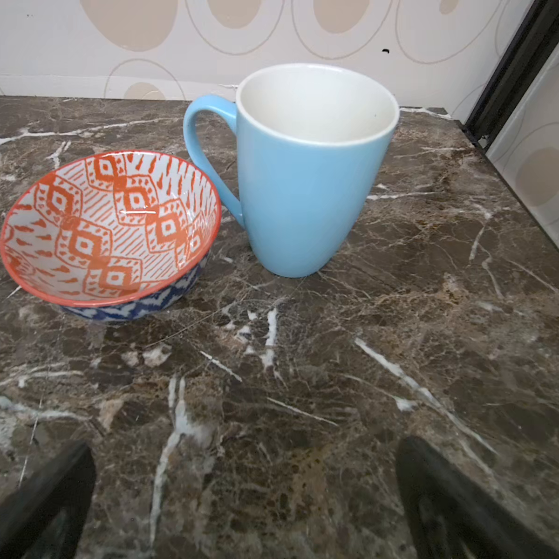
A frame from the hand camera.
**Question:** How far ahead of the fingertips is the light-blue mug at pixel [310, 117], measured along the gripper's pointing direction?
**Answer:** 15.9 centimeters

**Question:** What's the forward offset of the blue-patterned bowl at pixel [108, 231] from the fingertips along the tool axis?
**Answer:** 15.3 centimeters

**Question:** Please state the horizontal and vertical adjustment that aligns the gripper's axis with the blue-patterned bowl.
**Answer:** Left: 9.6 centimeters, up: 1.3 centimeters

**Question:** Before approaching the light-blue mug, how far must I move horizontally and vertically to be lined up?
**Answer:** Right: 4.4 centimeters, up: 8.2 centimeters

